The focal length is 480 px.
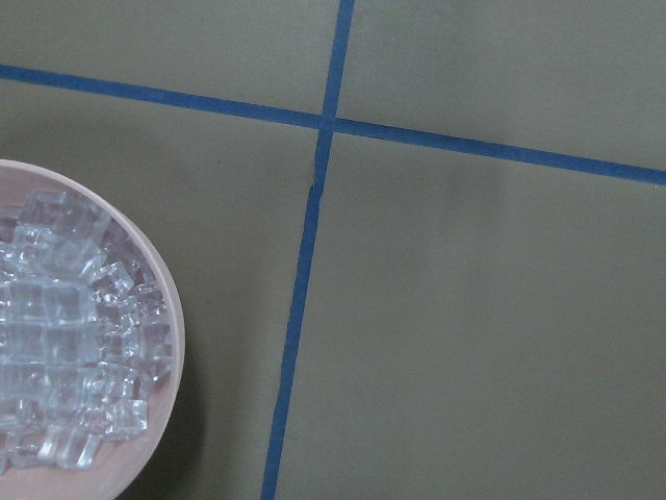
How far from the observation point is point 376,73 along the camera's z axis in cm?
34.3

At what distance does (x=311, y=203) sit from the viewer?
0.345 metres

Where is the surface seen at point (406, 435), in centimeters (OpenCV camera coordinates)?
(5.2, 13.7, 35.1)

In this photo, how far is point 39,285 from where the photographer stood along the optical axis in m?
0.283

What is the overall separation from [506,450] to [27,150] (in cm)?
40.6

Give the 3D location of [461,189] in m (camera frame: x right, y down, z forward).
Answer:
(0.091, -0.043, 0.346)

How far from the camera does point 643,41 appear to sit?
0.345 meters

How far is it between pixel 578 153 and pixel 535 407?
7.37 inches

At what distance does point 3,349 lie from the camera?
283mm

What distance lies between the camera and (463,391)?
351mm

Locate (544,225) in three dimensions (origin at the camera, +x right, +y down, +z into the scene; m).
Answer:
(0.152, -0.017, 0.348)

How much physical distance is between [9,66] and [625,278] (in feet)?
1.532

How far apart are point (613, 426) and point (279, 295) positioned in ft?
0.865

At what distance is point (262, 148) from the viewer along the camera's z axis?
0.343m

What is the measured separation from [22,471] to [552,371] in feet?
1.179

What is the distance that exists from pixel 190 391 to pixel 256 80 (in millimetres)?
227

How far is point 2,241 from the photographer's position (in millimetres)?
294

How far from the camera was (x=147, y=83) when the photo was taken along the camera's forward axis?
1.116 ft
